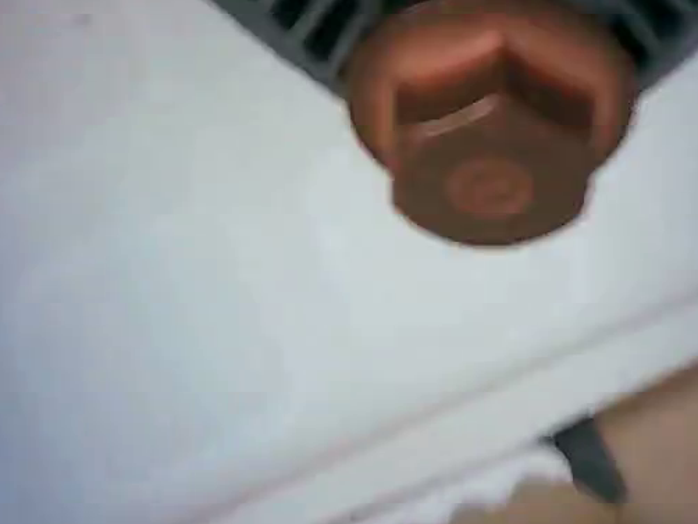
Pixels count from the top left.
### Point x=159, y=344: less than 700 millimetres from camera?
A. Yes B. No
A

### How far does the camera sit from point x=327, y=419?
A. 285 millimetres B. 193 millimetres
A

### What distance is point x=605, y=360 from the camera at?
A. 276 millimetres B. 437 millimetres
A

